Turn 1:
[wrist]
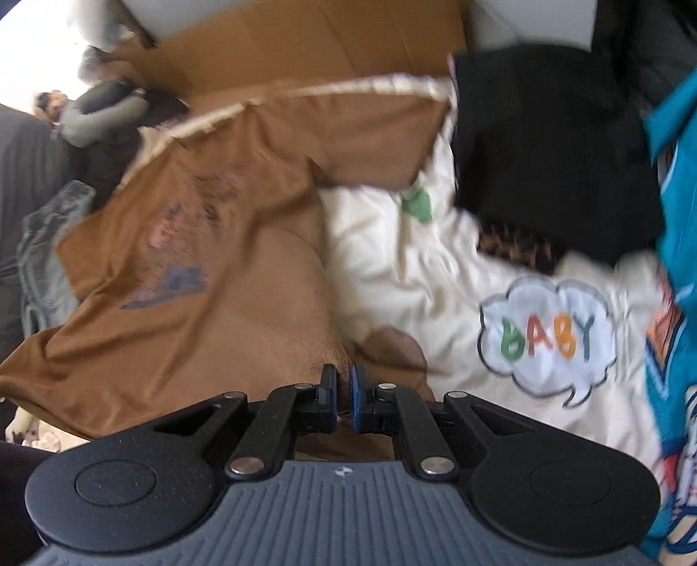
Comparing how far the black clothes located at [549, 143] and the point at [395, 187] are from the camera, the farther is the point at [395, 187].
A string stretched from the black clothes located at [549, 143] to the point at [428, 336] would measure 24 cm.
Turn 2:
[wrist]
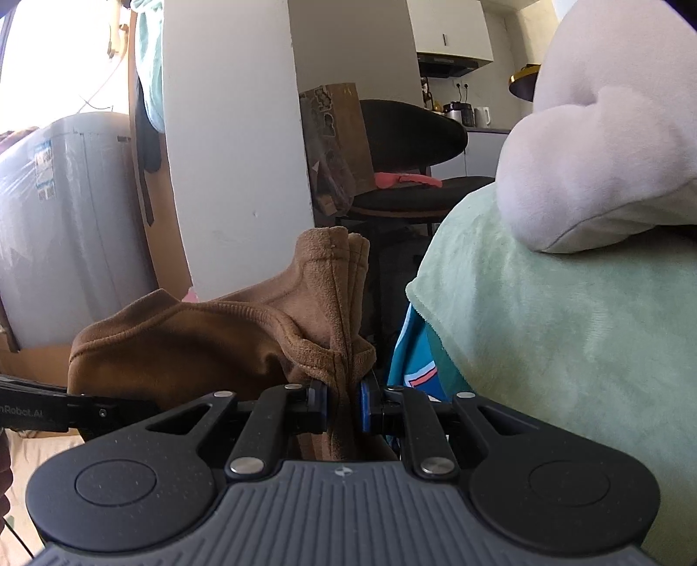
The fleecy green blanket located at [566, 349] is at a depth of 13 cm.
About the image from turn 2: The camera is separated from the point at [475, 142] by 225 cm.
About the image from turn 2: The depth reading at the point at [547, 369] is 14 cm.
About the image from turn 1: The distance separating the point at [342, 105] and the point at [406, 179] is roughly 20 cm.
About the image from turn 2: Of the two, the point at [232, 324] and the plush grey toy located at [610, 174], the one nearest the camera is the plush grey toy located at [610, 174].
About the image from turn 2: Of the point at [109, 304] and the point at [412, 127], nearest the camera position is the point at [109, 304].
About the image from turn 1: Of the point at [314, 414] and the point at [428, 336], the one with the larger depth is the point at [428, 336].
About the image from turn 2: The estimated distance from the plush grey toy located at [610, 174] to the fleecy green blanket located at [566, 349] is 8 cm.
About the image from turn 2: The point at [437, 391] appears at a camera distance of 30 cm.
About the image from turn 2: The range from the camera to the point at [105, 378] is 14 cm.
